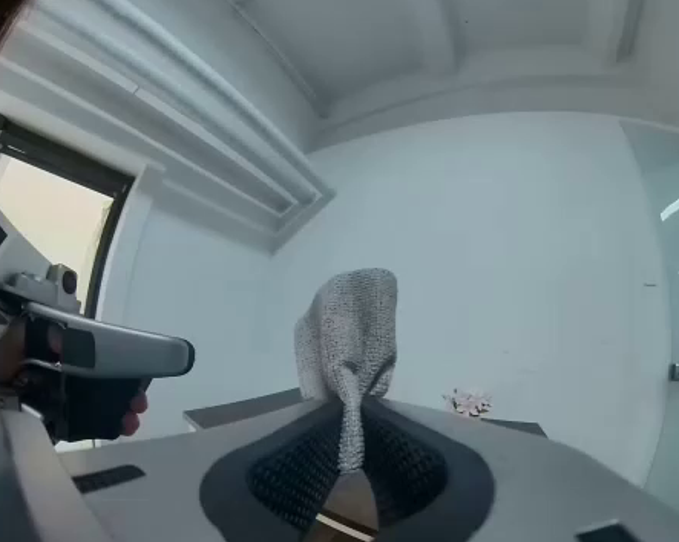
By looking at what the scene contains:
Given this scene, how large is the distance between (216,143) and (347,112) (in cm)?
152.1

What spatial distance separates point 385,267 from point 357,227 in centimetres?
35.7

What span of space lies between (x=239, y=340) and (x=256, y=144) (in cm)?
128.1

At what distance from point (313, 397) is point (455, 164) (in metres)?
1.596

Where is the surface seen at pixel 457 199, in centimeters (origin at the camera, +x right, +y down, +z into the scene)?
(68.9, -42.6, 124.5)

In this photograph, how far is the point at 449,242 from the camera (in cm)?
120.6

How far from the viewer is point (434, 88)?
5.663 ft

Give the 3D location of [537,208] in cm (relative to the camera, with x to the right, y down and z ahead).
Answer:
(106.5, -35.1, 100.3)

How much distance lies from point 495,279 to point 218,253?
1661mm

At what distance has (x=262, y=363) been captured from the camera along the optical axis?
5.368 feet

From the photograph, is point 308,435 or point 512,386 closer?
point 308,435

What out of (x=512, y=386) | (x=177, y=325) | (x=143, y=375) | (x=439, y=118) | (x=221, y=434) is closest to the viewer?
(x=221, y=434)

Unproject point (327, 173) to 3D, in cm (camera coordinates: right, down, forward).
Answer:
(-10.4, -80.2, 184.2)

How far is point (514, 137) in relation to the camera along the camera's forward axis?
1158 millimetres

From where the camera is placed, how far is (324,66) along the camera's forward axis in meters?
1.975

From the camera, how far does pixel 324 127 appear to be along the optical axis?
2.233 metres

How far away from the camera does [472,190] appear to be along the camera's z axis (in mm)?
1213

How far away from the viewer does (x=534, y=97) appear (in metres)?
1.197

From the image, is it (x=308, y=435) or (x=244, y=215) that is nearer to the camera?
(x=308, y=435)

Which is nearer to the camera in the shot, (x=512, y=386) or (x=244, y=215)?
(x=512, y=386)

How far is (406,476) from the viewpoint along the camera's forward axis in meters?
0.063

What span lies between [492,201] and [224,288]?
174.5 centimetres

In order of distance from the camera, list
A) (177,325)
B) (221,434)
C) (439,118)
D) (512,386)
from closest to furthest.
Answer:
(221,434) < (512,386) < (177,325) < (439,118)
